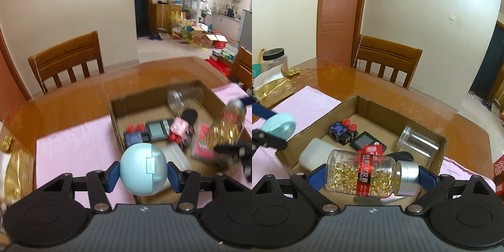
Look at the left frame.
Query: Check whether the light blue round case @ (x=143, y=169) measures more than 80 mm from side to side.
Result: No
Query: What's the distance to the brown wooden table @ (x=67, y=100) from the camera position, in mm? Reply in plain English.
Result: Relative to the camera, the brown wooden table @ (x=67, y=100) sits at a depth of 439 mm.
Query: which one closer to camera, the bottle @ (x=227, y=127) or the light blue round case @ (x=143, y=169)? Reply in plain English.
Result: Of the two, the bottle @ (x=227, y=127) and the light blue round case @ (x=143, y=169), the one nearest the camera is the light blue round case.
